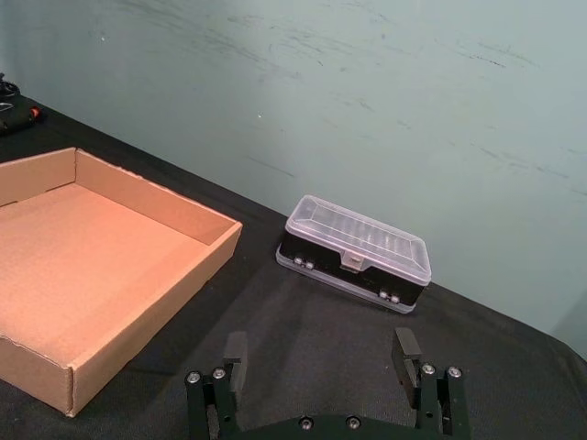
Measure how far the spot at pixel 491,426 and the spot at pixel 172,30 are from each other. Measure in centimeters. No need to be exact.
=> Roughly 81 cm.
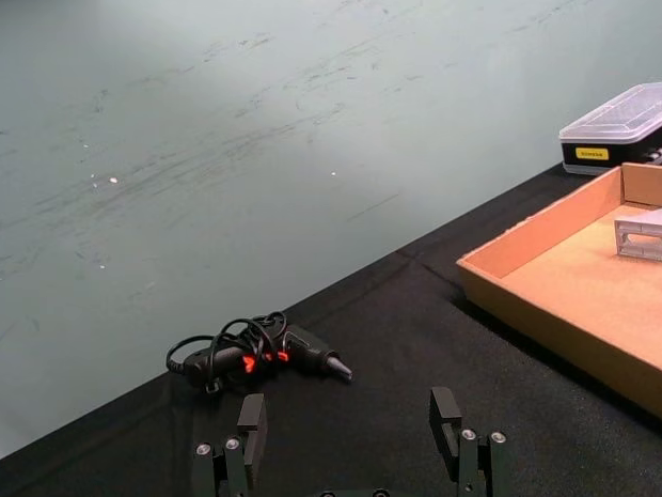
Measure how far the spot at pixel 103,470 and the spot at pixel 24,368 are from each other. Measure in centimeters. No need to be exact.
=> Roughly 45 cm.
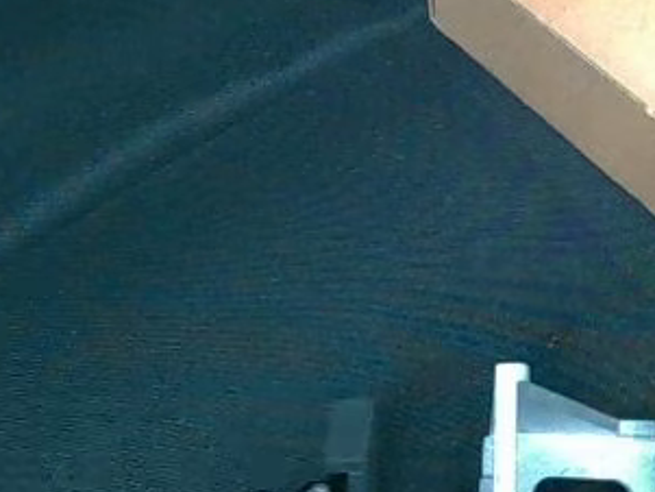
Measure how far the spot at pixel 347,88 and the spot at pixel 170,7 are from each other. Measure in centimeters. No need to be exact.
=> Roughly 7 cm.
